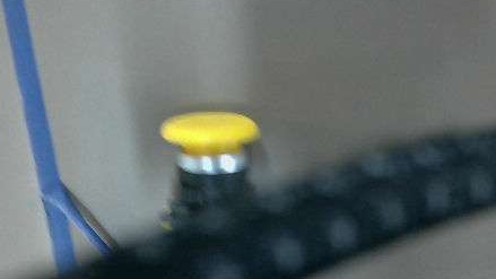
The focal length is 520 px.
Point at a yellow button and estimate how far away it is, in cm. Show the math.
Pixel: (202, 133)
Endpoints: (162, 133), (259, 133)
Apparent size = 259 - 162 = 97 px
Actual size ≈ 4.0 cm
Depth = focal length * actual size / apparent size = 520 * 4.0 / 97 = 21.4 cm
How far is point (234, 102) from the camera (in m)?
0.234
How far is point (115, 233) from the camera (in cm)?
24.4
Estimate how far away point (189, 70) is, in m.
0.233
